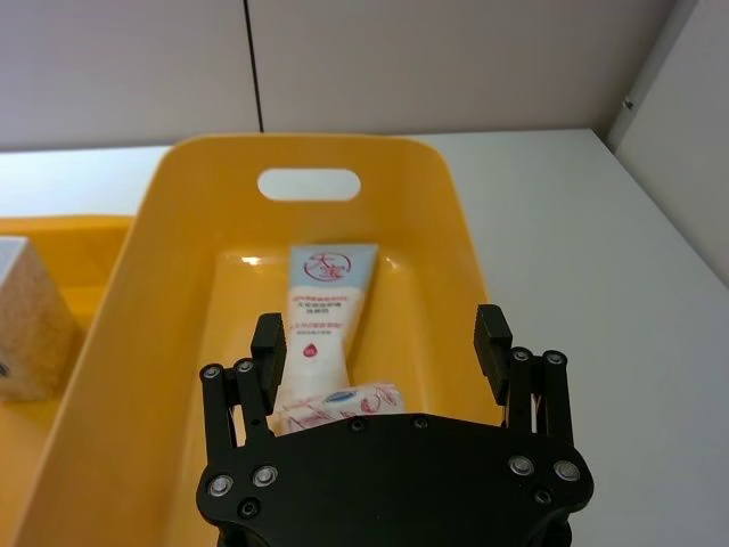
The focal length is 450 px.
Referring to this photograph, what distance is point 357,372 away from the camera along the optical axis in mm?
339

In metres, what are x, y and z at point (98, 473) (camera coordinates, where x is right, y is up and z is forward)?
(-0.123, -0.093, 0.203)

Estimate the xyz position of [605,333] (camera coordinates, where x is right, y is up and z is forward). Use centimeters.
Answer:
(20.7, -5.4, 38.5)

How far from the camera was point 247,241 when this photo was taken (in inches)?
15.49

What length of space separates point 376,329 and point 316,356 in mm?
79

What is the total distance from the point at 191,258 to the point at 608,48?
477mm

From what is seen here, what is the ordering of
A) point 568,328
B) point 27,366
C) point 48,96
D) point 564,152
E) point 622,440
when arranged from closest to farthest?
point 27,366 < point 622,440 < point 568,328 < point 48,96 < point 564,152

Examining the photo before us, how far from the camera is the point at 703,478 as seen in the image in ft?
1.02

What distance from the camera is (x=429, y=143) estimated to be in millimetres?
528

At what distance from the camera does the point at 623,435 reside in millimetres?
327

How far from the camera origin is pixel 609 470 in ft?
1.01

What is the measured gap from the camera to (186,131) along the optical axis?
0.50 metres

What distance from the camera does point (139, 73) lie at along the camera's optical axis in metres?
0.44

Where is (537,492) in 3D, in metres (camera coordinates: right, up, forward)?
(0.039, -0.051, 0.101)

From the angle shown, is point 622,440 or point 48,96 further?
point 48,96

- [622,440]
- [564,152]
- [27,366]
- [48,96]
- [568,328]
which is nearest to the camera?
[27,366]

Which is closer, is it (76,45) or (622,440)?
(622,440)

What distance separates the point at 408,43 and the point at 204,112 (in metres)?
0.23

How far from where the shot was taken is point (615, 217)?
48.4 centimetres

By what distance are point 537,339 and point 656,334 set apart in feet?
0.38

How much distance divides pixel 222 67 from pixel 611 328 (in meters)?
0.45

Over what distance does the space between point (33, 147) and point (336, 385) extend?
1.471 ft

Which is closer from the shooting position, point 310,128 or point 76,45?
point 76,45
